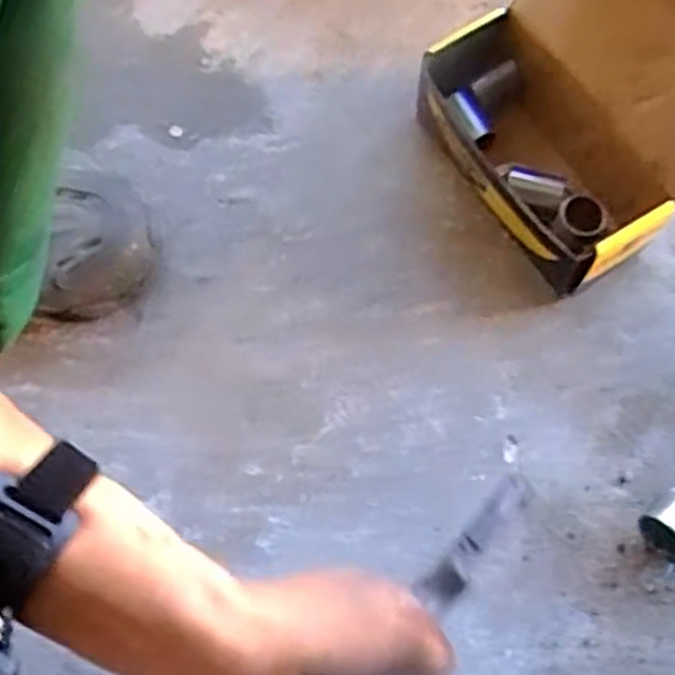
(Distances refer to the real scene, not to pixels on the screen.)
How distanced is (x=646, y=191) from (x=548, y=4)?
137mm

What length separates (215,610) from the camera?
31.3 cm

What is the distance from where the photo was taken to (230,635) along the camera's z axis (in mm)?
310

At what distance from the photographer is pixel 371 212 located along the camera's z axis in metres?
0.59

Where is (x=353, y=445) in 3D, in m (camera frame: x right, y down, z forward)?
(0.011, 0.069, 0.532)

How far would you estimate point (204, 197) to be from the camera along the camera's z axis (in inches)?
23.39

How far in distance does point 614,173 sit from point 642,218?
0.05 m

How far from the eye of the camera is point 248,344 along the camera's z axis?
1.830ft

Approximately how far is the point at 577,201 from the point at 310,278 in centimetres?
18.1

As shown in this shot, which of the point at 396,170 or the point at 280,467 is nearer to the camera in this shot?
the point at 280,467

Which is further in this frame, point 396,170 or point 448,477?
point 396,170

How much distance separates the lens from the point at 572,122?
0.57 m

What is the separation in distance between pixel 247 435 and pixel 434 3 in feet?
1.16

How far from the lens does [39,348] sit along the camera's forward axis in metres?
0.55

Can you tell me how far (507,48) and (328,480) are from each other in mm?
311

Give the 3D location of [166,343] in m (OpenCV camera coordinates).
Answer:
(-0.110, 0.005, 0.556)

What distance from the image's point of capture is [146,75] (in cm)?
62.6

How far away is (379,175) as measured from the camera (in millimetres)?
593

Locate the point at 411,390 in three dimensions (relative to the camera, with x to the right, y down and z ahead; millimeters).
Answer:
(48, 35, 542)

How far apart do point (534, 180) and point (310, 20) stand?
212 millimetres
